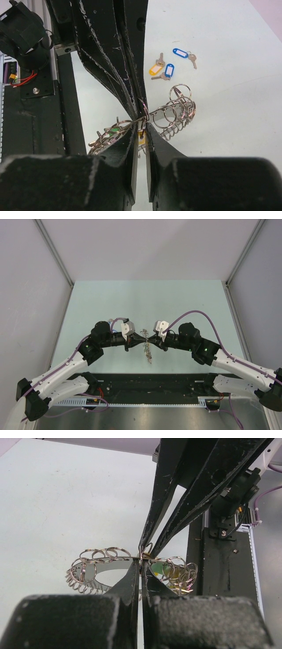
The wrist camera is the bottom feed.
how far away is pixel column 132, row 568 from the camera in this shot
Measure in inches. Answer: The depth is 5 in.
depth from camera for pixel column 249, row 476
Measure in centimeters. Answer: The camera is 36 cm from pixel column 249, row 476.
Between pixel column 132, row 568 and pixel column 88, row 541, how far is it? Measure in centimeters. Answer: ~34 cm
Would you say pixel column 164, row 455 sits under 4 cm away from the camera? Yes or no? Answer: No
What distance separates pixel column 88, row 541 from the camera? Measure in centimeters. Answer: About 44 cm.
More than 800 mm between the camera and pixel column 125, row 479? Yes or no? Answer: No
